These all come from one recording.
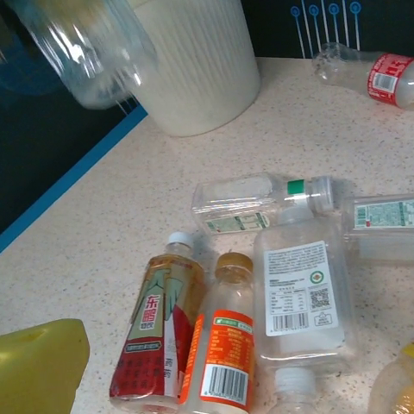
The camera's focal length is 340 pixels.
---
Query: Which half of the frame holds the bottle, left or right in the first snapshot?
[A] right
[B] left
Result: A
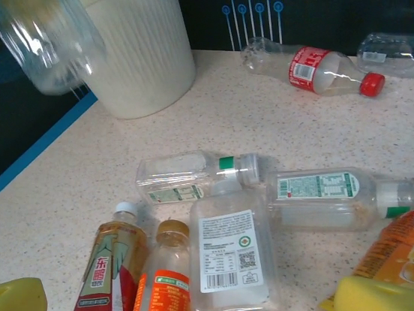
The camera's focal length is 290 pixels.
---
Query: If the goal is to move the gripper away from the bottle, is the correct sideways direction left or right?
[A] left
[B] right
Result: A
